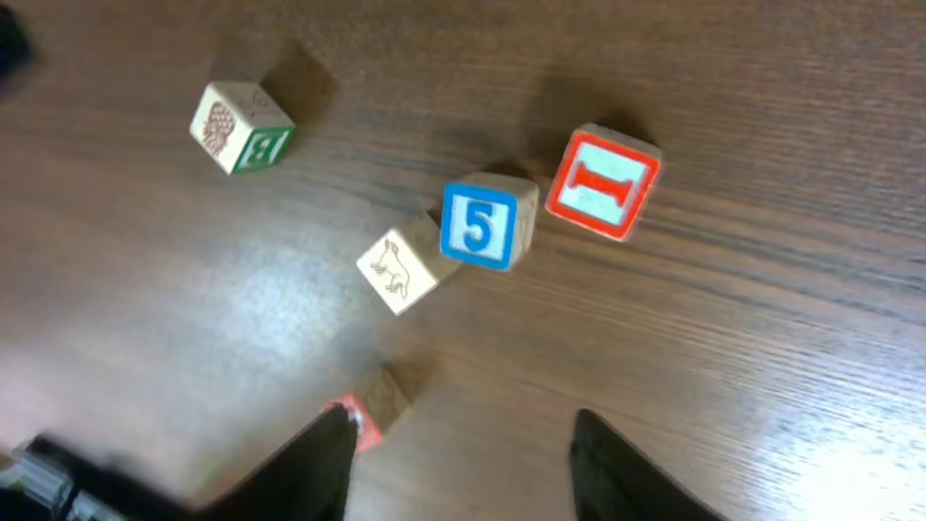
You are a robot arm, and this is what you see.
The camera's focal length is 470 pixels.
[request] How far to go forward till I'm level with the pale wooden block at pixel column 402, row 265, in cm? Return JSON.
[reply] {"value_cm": 10.9}
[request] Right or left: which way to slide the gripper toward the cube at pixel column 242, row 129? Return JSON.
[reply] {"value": "left"}
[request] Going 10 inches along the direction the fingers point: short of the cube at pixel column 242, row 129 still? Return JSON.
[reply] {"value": false}
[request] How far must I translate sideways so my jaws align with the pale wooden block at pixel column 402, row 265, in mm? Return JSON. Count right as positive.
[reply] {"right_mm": -24}
